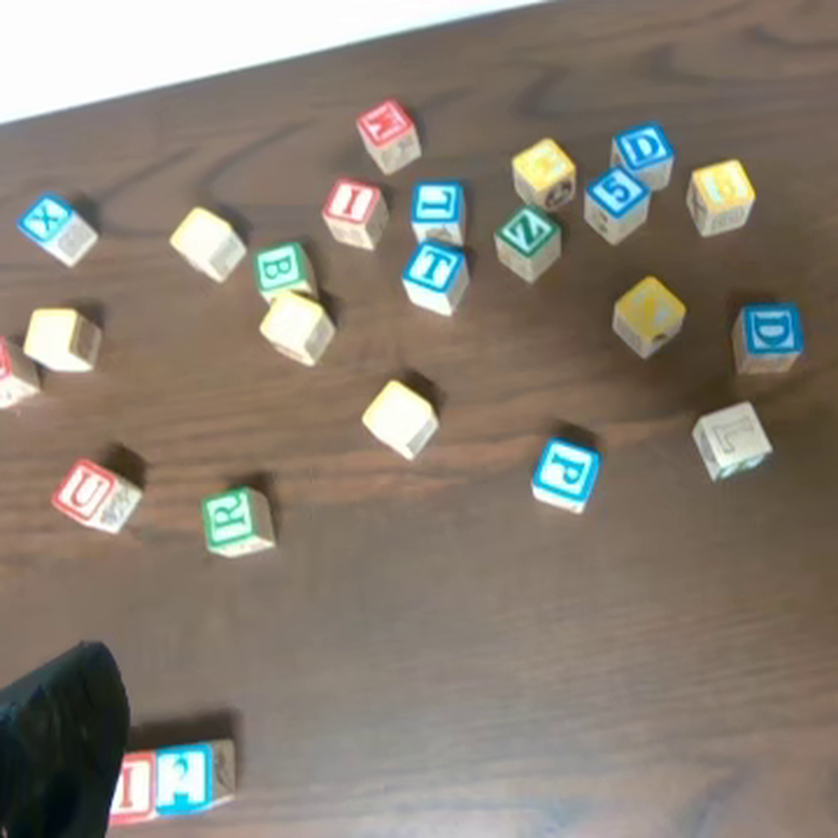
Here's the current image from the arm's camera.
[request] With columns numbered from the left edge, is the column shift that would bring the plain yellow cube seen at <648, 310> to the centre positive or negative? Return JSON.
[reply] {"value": "negative"}
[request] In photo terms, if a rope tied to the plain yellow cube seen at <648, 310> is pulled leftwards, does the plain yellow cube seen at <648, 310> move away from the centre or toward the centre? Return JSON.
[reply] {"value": "toward the centre"}
